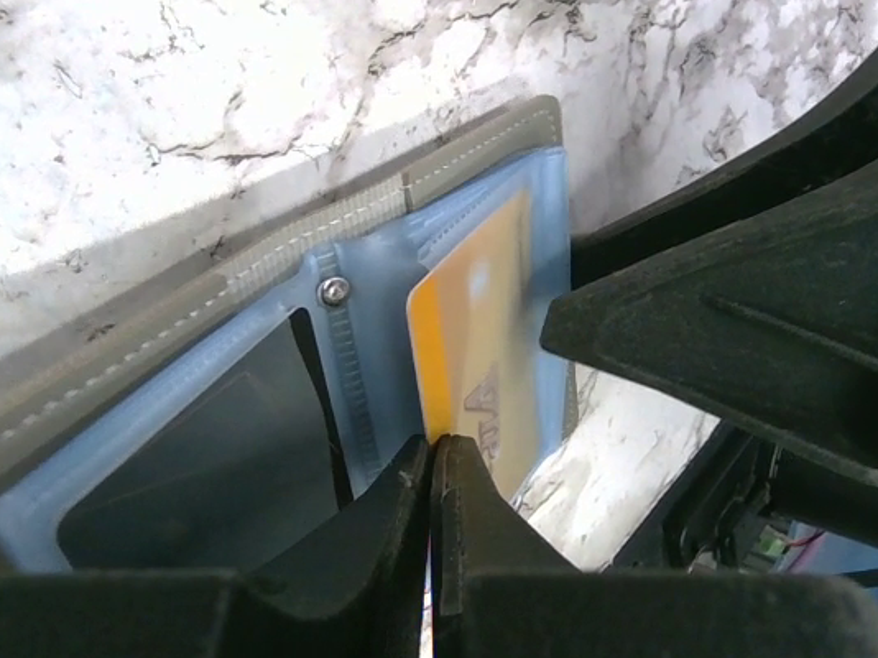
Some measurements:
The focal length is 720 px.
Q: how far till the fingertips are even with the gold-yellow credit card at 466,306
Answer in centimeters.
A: 2.1 centimeters
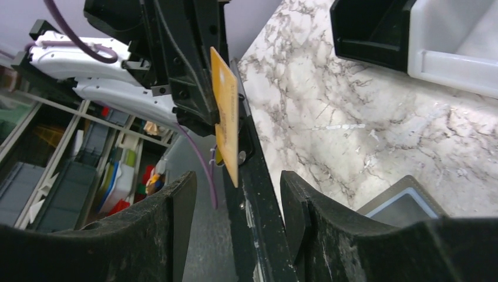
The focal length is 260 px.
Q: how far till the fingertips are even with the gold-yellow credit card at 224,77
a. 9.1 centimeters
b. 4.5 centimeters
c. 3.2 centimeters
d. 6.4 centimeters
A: b.
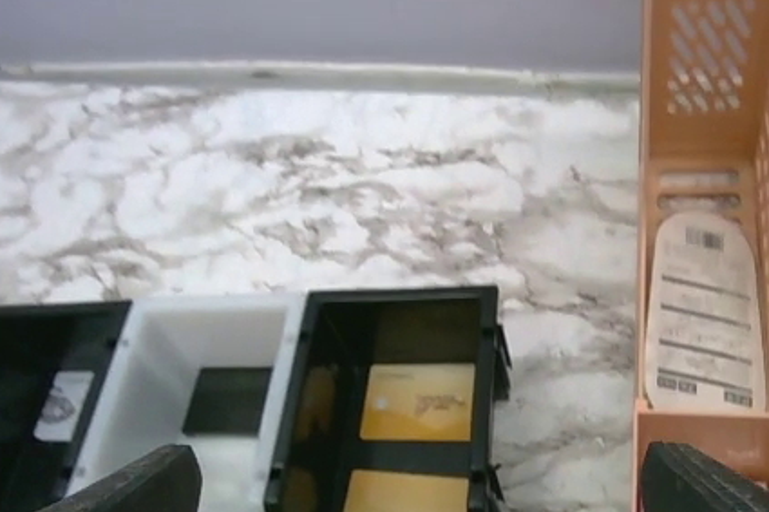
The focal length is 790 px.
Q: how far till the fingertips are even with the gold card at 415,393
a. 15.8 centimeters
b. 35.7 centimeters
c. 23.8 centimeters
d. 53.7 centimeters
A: c.
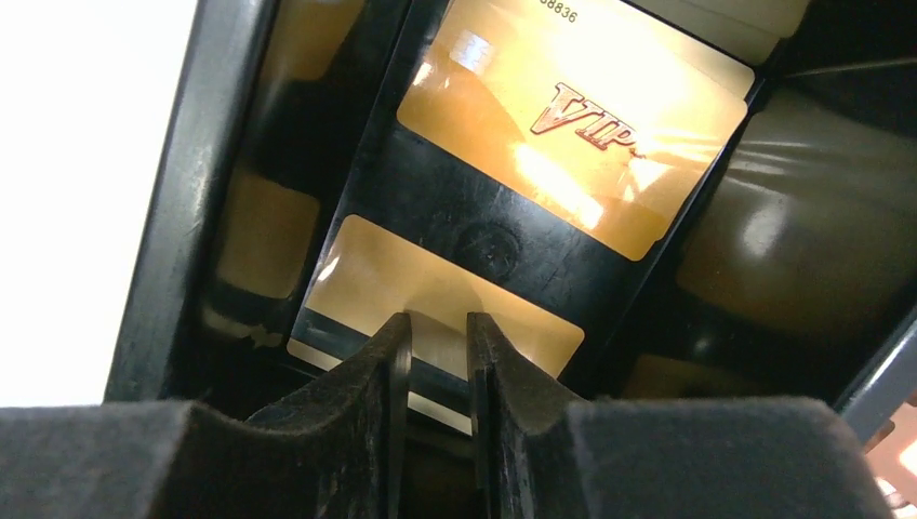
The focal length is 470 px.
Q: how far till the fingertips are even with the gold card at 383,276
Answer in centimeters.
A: 1.7 centimeters
